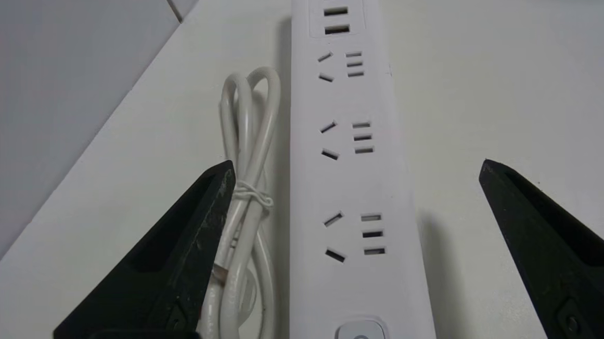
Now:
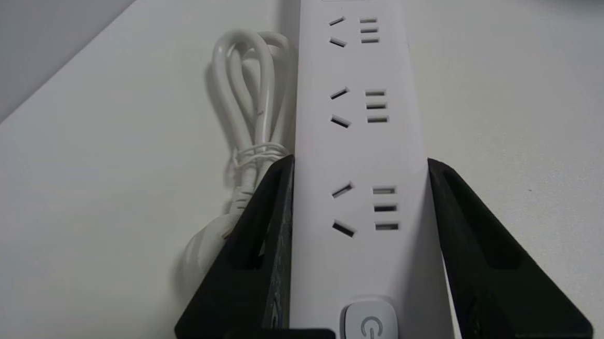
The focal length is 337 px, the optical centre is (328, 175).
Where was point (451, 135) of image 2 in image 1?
[442, 158]
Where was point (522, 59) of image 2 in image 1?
[503, 80]
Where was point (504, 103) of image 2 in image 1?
[489, 122]
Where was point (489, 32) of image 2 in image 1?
[470, 60]
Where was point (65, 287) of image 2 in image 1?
hidden
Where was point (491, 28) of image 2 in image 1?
[472, 56]
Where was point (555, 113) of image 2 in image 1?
[539, 125]
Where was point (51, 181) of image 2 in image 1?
[128, 238]
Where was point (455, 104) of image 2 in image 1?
[444, 131]
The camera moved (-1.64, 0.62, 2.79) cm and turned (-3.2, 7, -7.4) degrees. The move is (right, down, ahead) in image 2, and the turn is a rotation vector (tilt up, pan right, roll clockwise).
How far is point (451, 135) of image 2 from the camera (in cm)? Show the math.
Same point in image 1: (442, 158)
Lens distortion: small
Without the rotation = (442, 158) rotated by (3.2, -7, 7.4) degrees = (400, 152)
Disparity in x = 400 − 451 = -51 px
Pixels from centre = 400 − 328 = 72 px
Depth = (focal length × move right − pixels from centre × move ahead) ÷ disparity = (337 × (-1.64) − 72 × 2.79) ÷ (-51) = (-552.68 − 200.88) ÷ (-51) = -753.56 ÷ (-51) = 14.8 cm
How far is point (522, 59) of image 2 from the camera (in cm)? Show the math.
Same point in image 1: (503, 80)
Lens distortion: small
Without the rotation = (503, 80) rotated by (3.2, -7, 7.4) degrees = (467, 85)
Disparity in x = 467 − 522 = -55 px
Pixels from centre = 467 − 328 = 139 px
Depth = (focal length × move right − pixels from centre × move ahead) ÷ disparity = (337 × (-1.64) − 139 × 2.79) ÷ (-55) = (-552.68 − 387.81) ÷ (-55) = -940.49 ÷ (-55) = 17.1 cm
